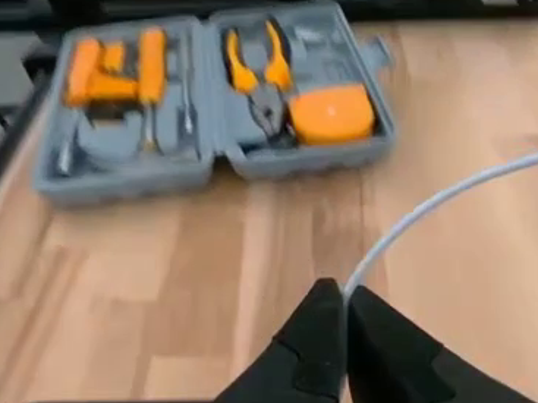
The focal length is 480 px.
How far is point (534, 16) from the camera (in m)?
0.456
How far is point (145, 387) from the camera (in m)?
0.242
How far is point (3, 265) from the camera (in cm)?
29.3
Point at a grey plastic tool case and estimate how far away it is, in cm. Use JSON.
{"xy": [125, 175], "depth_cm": 30.8}
